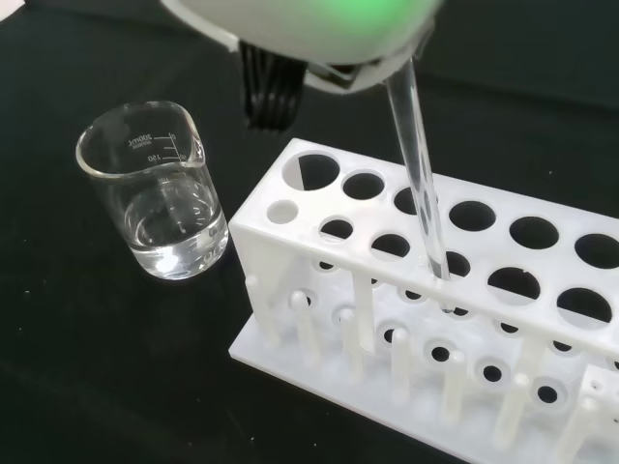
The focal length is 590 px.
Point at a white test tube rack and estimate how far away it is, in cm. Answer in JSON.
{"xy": [538, 403], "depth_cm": 30.7}
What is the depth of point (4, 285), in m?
0.408
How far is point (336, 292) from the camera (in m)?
0.367
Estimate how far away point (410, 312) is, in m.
0.350
